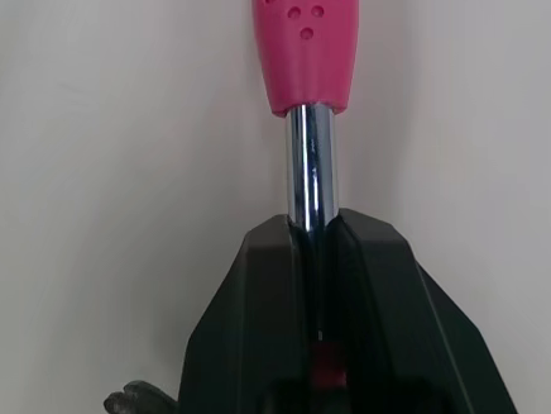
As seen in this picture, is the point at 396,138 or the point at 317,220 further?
the point at 396,138

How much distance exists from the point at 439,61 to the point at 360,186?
0.038 metres

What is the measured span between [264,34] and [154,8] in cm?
4.7

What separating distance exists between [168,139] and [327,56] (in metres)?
0.049

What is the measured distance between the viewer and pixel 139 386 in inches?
3.59

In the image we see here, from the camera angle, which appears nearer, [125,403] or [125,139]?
[125,403]

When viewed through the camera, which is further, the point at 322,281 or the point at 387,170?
the point at 387,170

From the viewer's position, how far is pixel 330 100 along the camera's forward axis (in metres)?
0.094

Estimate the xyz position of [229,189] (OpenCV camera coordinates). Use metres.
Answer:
(-0.011, -0.004, 0.120)

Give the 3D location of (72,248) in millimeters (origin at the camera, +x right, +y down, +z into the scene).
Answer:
(-50, 10, 120)

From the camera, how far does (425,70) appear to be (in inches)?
4.83

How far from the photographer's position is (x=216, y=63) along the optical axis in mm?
125

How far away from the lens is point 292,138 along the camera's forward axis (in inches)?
3.68

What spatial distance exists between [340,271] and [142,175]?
0.064m

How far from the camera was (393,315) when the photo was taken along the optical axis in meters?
0.063

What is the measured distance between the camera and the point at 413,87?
0.400ft

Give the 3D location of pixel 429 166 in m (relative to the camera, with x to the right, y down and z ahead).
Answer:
(0.037, -0.010, 0.120)

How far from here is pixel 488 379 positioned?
0.061 meters

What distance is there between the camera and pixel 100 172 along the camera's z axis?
0.403 ft

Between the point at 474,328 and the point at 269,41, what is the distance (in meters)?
0.064

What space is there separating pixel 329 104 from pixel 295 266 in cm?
3.7
